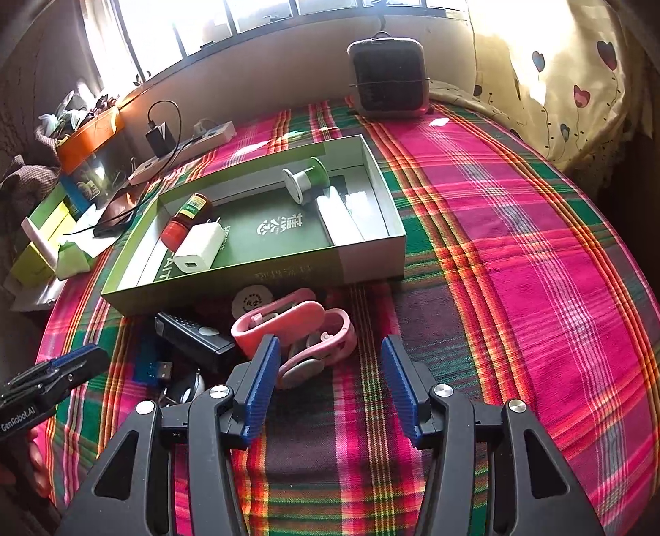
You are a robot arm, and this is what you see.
Query: What distance is there between the white round disc at <252, 303> and the green tray at <368, 250>? Answer in millimeters.
Result: 75
Query: Which is further into the scene, the spot at pixel <422, 245> or the pink clip at <296, 330>?
Result: spot at pixel <422, 245>
Query: Is the spot at pixel <423, 180> nearer the camera than the green tray at <368, 250>, or is it the reverse?
Result: green tray at <368, 250>
Query: farther from camera: the white round disc at <252, 303> than the spot at pixel <417, 442>? (yes/no)
Result: Yes
Query: Estimate the real-world distance between the pink clip at <296, 330> and the spot at pixel <422, 245>. Answer in millimeters.
Result: 104
